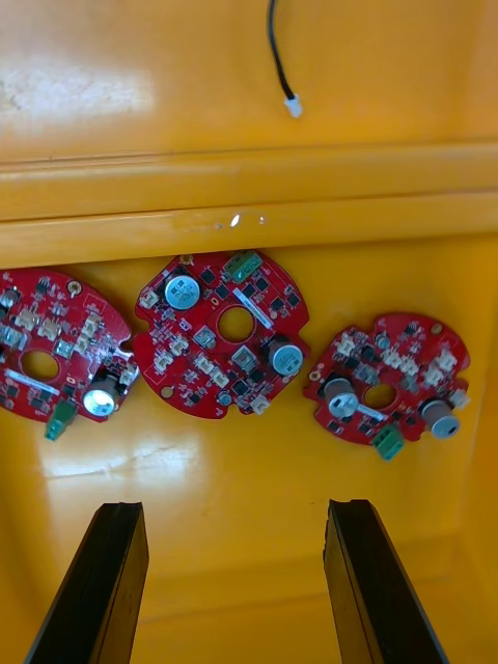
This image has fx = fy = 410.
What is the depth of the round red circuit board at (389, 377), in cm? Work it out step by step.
Actual size ≈ 8.5 cm
Opposite edges: (308, 385), (457, 372)
Size in the image = sqrt((457 - 308)^2 + (385 - 372)^2) = 150 px
Distance = focal length * actual size / size in the image = 410 * 8.5 / 150 = 23.2 cm
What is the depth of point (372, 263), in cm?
21.6
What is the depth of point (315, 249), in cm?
21.0
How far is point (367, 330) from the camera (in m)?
0.220
